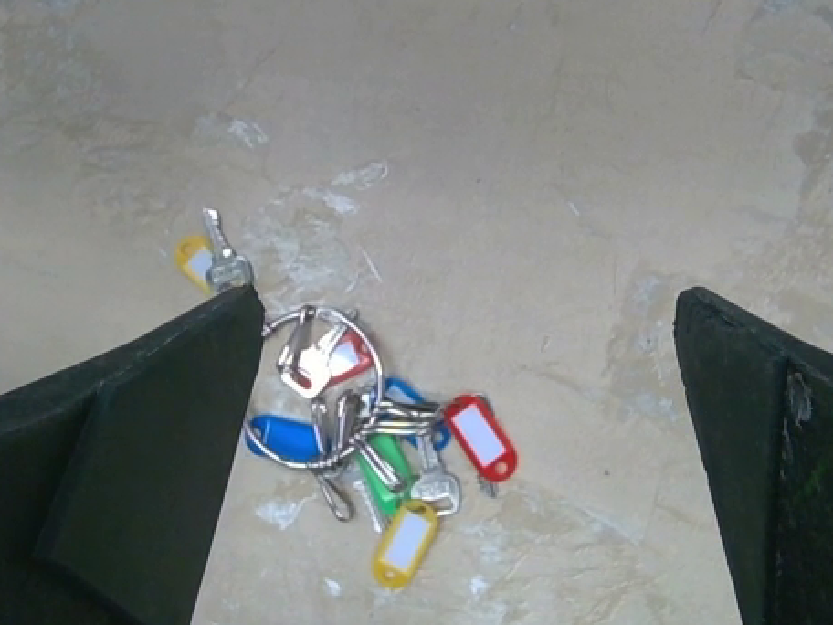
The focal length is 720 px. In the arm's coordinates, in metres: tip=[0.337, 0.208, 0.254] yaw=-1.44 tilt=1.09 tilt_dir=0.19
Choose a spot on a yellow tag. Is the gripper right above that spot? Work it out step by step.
Yellow tag: at (192, 253)
Where the gripper would land: (516, 347)
Error right in the image ~ -0.184 m
Error up in the image ~ 0.053 m
Image right, in the arm's axes = (cos(yaw), sin(yaw)) = (cos(-1.44), sin(-1.44)) = (0.130, -0.991)
Image up, in the arm's axes = (-sin(yaw), cos(yaw)) = (0.991, 0.130)
Move = error right * image right + error up * image up = -0.184 * (0.130, -0.991) + 0.053 * (0.991, 0.130) = (0.029, 0.189) m
Goal = tip + move = (0.337, 0.208) + (0.029, 0.189) = (0.366, 0.397) m
Length of the move = sqrt(0.029**2 + 0.189**2) = 0.191 m
Lined up (within 0.02 m)? 0.191 >= 0.02, so no
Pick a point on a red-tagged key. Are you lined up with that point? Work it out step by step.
Red-tagged key: at (470, 417)
Where the gripper would land: (516, 347)
Error right in the image ~ -0.025 m
Error up in the image ~ -0.036 m
Image right, in the arm's axes = (cos(yaw), sin(yaw)) = (cos(-1.44), sin(-1.44)) = (0.130, -0.991)
Image up, in the arm's axes = (-sin(yaw), cos(yaw)) = (0.991, 0.130)
Move = error right * image right + error up * image up = -0.025 * (0.130, -0.991) + (-0.036) * (0.991, 0.130) = (-0.039, 0.020) m
Goal = tip + move = (0.337, 0.208) + (-0.039, 0.020) = (0.298, 0.228) m
Length of the move = sqrt((-0.039)**2 + 0.020**2) = 0.044 m
Lined up (within 0.02 m)? 0.044 >= 0.02, so no
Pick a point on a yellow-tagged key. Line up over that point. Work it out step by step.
Yellow-tagged key: at (404, 545)
Where the gripper would land: (516, 347)
Error right in the image ~ -0.060 m
Error up in the image ~ -0.101 m
Image right, in the arm's axes = (cos(yaw), sin(yaw)) = (cos(-1.44), sin(-1.44)) = (0.130, -0.991)
Image up, in the arm's axes = (-sin(yaw), cos(yaw)) = (0.991, 0.130)
Move = error right * image right + error up * image up = -0.060 * (0.130, -0.991) + (-0.101) * (0.991, 0.130) = (-0.108, 0.046) m
Goal = tip + move = (0.337, 0.208) + (-0.108, 0.046) = (0.229, 0.254) m
Length of the move = sqrt((-0.108)**2 + 0.046**2) = 0.117 m
Lined up to begin with (within 0.02 m)? 0.117 >= 0.02, so no
